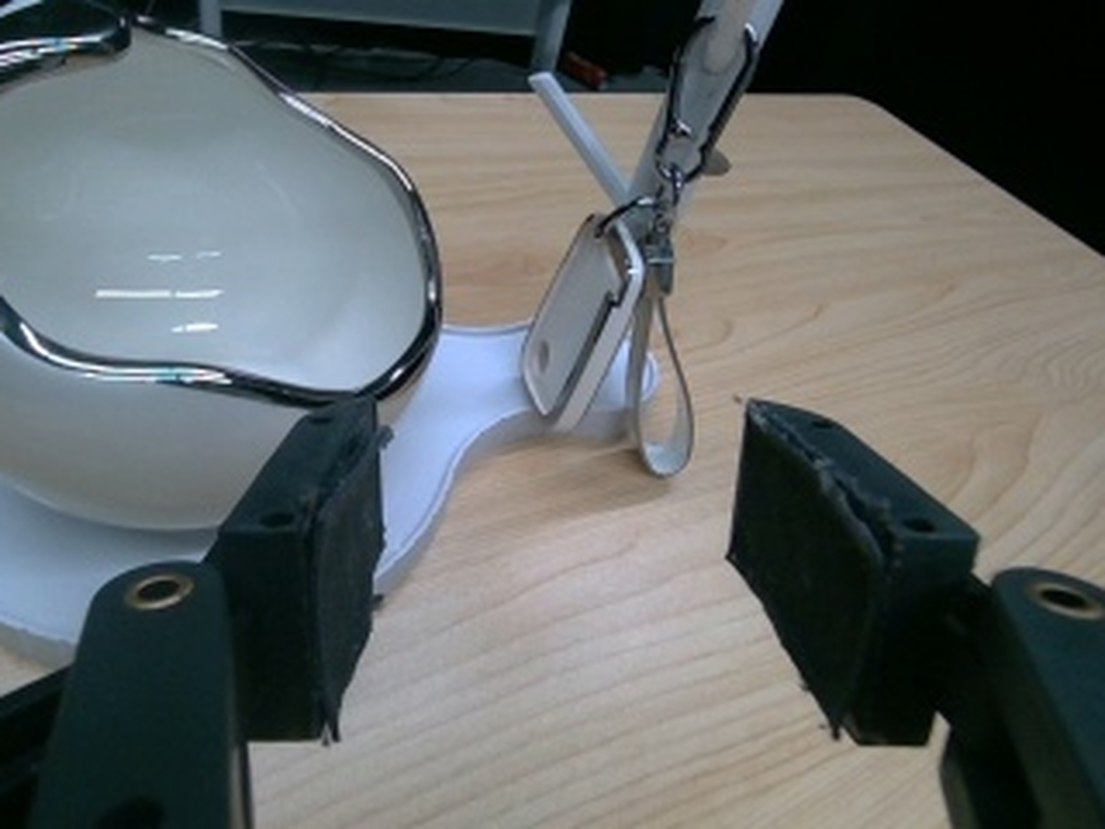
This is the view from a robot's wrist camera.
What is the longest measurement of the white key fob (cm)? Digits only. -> 6.8
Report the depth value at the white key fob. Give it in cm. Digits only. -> 24.2
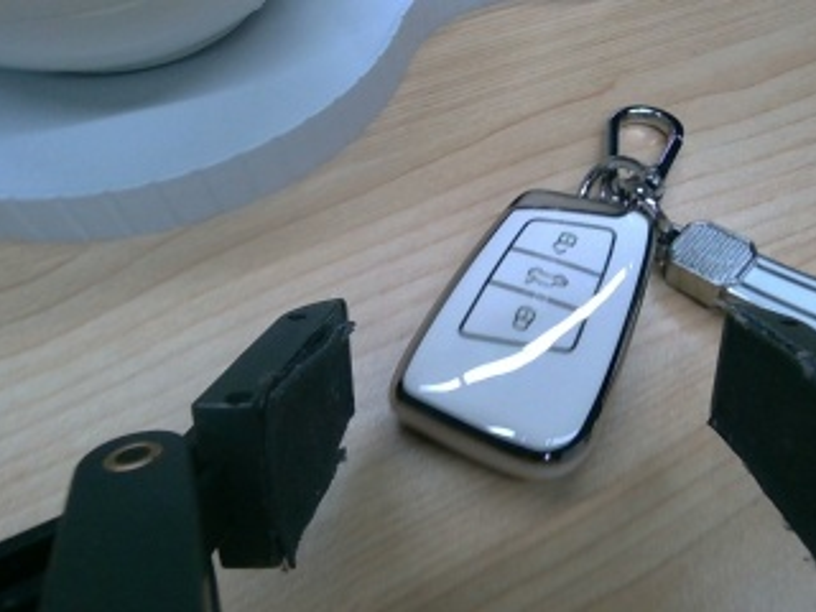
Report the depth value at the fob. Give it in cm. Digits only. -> 10.6
